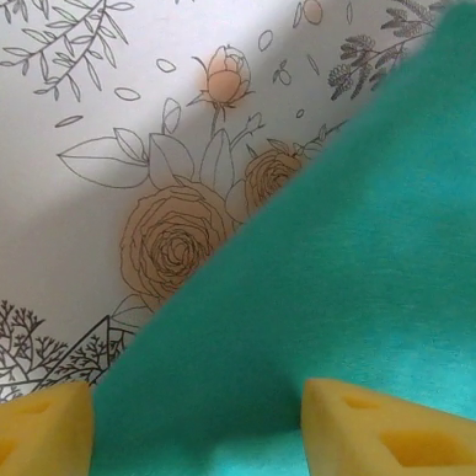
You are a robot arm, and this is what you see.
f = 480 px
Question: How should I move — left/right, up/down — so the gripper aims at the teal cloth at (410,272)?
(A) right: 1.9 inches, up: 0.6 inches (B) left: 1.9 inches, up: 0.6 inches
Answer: A

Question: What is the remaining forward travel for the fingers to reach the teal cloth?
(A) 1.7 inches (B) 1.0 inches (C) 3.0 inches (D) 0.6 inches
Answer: B

